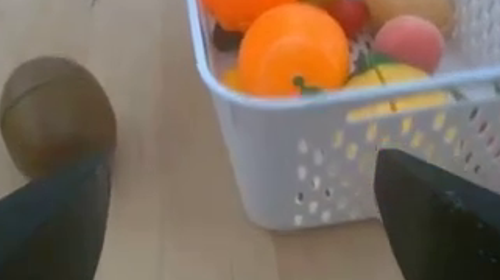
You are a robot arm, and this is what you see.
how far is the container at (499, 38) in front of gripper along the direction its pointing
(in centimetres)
about 15.1 centimetres
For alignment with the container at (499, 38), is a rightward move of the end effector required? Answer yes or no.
yes
